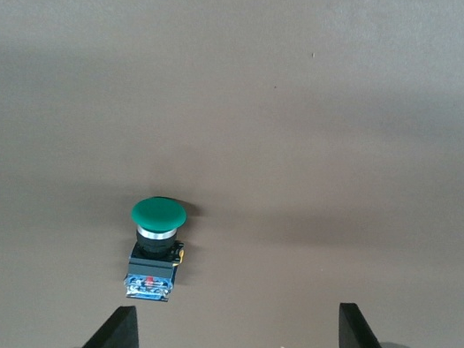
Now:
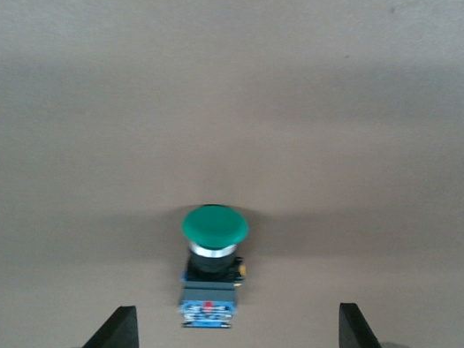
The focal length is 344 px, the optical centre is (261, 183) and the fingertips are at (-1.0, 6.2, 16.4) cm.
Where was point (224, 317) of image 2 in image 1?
[163, 291]
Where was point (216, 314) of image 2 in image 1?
[156, 288]
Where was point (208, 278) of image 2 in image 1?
[150, 257]
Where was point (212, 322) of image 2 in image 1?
[152, 295]
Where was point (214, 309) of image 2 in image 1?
[154, 284]
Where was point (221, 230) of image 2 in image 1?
[164, 216]
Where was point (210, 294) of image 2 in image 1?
[152, 270]
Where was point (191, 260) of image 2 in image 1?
[136, 240]
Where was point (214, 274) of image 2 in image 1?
[156, 254]
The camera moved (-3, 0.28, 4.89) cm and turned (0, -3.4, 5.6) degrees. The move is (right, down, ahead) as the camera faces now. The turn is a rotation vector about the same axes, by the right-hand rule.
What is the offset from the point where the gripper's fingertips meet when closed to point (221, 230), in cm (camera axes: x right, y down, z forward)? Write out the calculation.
Same point in image 1: (164, 216)
Lens distortion: small
With the camera's turn undone = (164, 216) rotated by (0, 3.4, -5.6) degrees = (189, 224)
Parallax in x = 189 - 221 = -32 px
Pixels from centre = 189 - 261 = -72 px
Depth = (focal length * move right - pixels from centre * move ahead) / parallax = (344 * (-3) - (-72) * 4.89) / (-32) = (-1032 - (-352.08)) / (-32) = -679.92 / (-32) = 21.2 cm
Right of the camera = (x - centre x) * depth / focal length = (221 - 261) * 21.2 / 344 = -2.5 cm
Down from the camera = (y - centre y) * depth / focal length = (230 - 183) * 21.2 / 344 = 2.9 cm
Offset = (right, down, depth) - fingertips = (-2.5, 2.9, 21.2) - (-1.0, 6.2, 16.4) = (-1.5, -3.3, 4.8) cm
Between the fingers? no
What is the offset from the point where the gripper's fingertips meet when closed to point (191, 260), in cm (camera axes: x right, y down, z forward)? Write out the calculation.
Same point in image 1: (136, 240)
Lens distortion: small
With the camera's turn undone = (136, 240) rotated by (0, 3.4, -5.6) degrees = (165, 250)
Parallax in x = 165 - 191 = -26 px
Pixels from centre = 165 - 261 = -96 px
Depth = (focal length * move right - pixels from centre * move ahead) / parallax = (344 * (-3) - (-96) * 4.89) / (-26) = (-1032 - (-469.44)) / (-26) = -562.56 / (-26) = 21.6 cm
Right of the camera = (x - centre x) * depth / focal length = (191 - 261) * 21.6 / 344 = -4.4 cm
Down from the camera = (y - centre y) * depth / focal length = (260 - 183) * 21.6 / 344 = 4.8 cm
Offset = (right, down, depth) - fingertips = (-4.4, 4.8, 21.6) - (-1.0, 6.2, 16.4) = (-3.4, -1.4, 5.2) cm
Between the fingers? no
